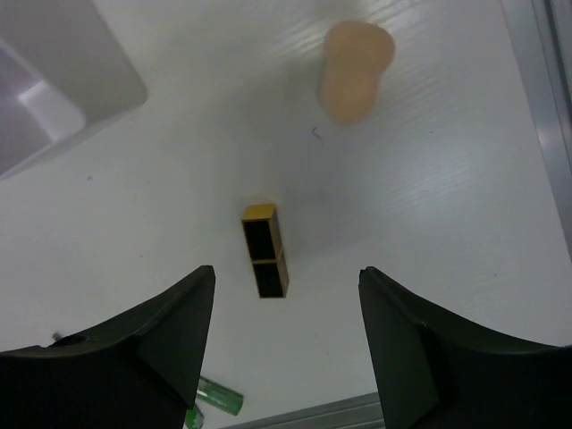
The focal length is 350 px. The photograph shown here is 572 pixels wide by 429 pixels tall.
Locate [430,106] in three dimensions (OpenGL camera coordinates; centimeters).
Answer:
(8.9, 7.2, -22.5)

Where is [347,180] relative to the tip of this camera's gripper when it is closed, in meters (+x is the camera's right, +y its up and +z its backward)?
(0.043, 0.049, -0.107)

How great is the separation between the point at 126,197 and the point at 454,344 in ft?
0.918

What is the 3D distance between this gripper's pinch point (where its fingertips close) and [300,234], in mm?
134

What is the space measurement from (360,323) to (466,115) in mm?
193

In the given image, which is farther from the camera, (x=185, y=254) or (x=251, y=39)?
(x=185, y=254)

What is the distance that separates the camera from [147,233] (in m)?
0.301

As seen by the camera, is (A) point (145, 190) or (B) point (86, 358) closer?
(B) point (86, 358)

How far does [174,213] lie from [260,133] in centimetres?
10.0

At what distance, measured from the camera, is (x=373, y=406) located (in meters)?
0.362

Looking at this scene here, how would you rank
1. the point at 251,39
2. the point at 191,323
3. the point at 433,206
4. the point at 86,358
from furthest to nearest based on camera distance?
the point at 433,206 > the point at 251,39 > the point at 191,323 > the point at 86,358

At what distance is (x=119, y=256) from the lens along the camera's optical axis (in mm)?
316

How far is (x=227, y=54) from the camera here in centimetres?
22.5

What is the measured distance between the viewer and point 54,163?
0.278 meters

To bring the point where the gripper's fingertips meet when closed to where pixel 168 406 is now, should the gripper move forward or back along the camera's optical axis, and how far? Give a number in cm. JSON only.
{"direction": "back", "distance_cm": 5.8}

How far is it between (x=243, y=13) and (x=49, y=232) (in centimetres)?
25.4

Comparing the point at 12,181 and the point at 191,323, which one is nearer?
the point at 191,323

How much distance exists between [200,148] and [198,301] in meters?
0.162

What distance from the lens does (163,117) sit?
0.250m

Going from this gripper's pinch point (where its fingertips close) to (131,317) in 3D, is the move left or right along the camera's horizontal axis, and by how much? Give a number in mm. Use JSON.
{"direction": "left", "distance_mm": 38}

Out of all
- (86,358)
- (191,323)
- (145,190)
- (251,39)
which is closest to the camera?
(86,358)

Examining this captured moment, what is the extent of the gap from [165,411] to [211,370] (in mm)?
313

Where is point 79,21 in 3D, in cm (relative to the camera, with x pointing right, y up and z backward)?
(-12.2, 11.3, -20.0)

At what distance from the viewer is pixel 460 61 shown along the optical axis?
211 mm

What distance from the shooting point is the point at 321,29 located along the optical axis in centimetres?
21.2

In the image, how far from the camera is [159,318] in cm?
8.7

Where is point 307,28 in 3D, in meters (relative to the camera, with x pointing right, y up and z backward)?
(0.009, 0.116, -0.212)
